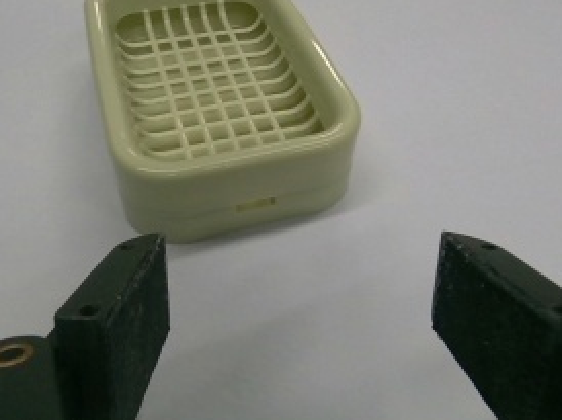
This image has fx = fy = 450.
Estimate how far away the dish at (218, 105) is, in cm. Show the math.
Physical size ~ 8.3 cm
Opposite edges: (106, 124), (338, 73)
Size in pixels = sqrt((338 - 106)**2 + (124 - 73)**2) = 238 px
Depth = focal length * physical size / size in pixels = 450 * 8.3 / 238 = 15.7 cm
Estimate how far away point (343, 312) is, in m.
0.145
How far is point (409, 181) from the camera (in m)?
0.177
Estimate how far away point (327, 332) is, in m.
0.141
